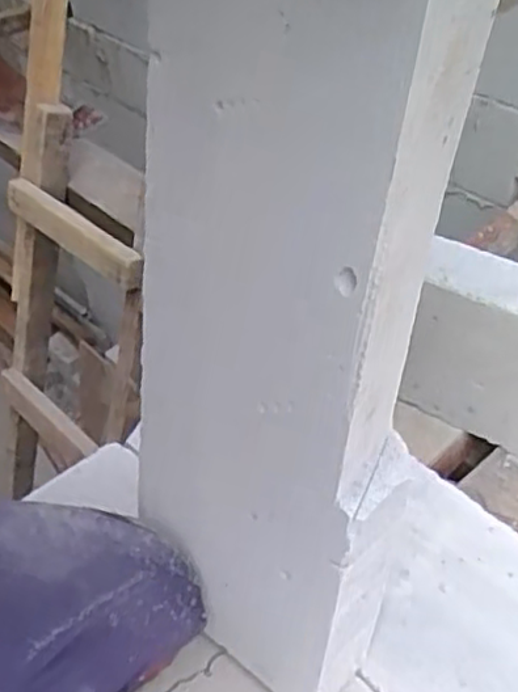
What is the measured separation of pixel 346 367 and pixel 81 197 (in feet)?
3.49

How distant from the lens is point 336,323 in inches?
17.69

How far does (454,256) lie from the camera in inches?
32.67

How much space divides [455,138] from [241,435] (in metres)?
0.24

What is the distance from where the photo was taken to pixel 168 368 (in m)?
0.57

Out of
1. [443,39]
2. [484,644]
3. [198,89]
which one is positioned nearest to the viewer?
[443,39]

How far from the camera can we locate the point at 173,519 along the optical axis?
0.64 meters

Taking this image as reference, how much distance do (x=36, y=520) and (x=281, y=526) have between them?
0.18 m

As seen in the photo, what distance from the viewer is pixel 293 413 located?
1.643 ft

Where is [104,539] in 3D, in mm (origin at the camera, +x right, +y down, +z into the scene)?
(-110, 137, 584)

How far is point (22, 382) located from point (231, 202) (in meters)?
1.19

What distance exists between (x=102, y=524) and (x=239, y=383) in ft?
0.53

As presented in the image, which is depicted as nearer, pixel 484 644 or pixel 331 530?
pixel 331 530

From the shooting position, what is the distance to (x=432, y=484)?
77.9cm

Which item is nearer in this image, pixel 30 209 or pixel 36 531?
pixel 36 531

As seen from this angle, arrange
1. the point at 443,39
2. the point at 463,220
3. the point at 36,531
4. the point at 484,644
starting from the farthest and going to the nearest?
the point at 463,220, the point at 484,644, the point at 36,531, the point at 443,39

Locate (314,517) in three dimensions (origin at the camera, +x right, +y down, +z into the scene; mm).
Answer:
(35, 109, 520)

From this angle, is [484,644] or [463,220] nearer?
[484,644]

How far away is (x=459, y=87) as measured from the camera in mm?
394

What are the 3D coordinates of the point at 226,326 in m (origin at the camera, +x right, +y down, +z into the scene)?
(-0.021, -0.013, 0.521)

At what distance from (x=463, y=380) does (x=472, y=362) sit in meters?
0.03

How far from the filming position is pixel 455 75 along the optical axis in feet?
1.26

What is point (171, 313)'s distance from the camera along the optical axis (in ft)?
1.79
